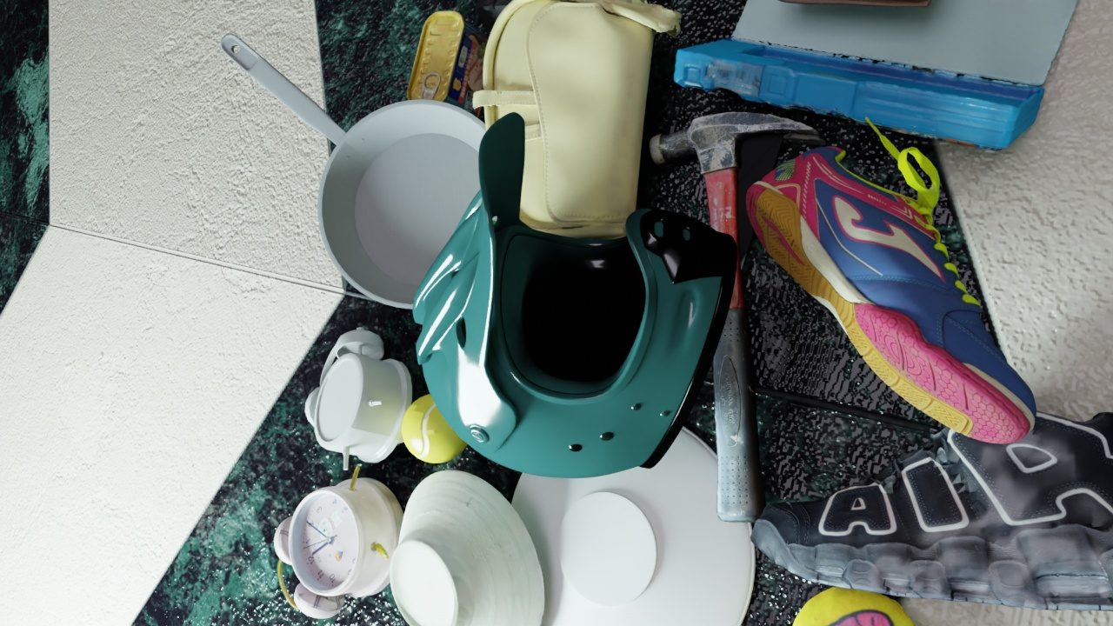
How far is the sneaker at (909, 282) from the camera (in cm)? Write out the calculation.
Edge pixels: (798, 155), (1034, 424)
Real size across the line of sight ≈ 22.8 cm
Apparent size = √((1034 - 798)² + (424 - 155)²) = 358 px
Focal length ≈ 800 px
Distance = focal length · real size / apparent size = 800 · 22.8 / 358 = 50.9 cm
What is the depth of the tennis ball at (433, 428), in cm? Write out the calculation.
Edge pixels: (409, 405), (450, 461)
Real size across the line of sight ≈ 6.5 cm
Apparent size = √((450 - 409)² + (461 - 405)²) = 69 px
Distance = focal length · real size / apparent size = 800 · 6.5 / 69 = 75.4 cm
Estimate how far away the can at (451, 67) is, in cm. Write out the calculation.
Edge pixels: (455, 11), (438, 101)
Real size across the line of sight ≈ 9.3 cm
Apparent size = √((455 - 438)² + (101 - 11)²) = 92 px
Distance = focal length · real size / apparent size = 800 · 9.3 / 92 = 80.9 cm
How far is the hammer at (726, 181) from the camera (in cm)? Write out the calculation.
Edge pixels: (791, 118), (723, 522)
Real size across the line of sight ≈ 32.2 cm
Apparent size = √((791 - 723)² + (522 - 118)²) = 410 px
Distance = focal length · real size / apparent size = 800 · 32.2 / 410 = 62.8 cm
